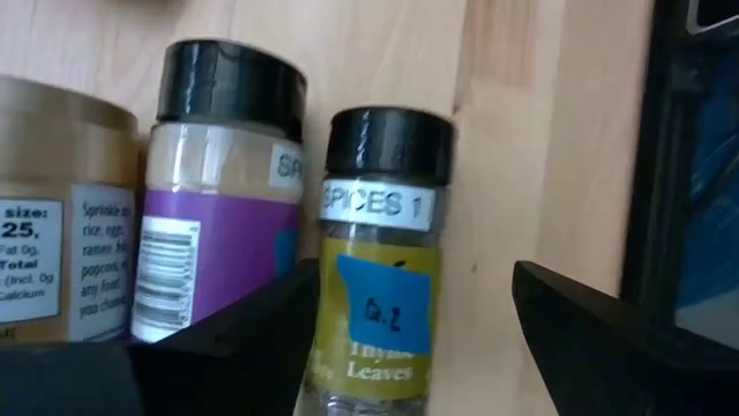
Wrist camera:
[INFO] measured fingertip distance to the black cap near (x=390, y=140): 0.042 m.
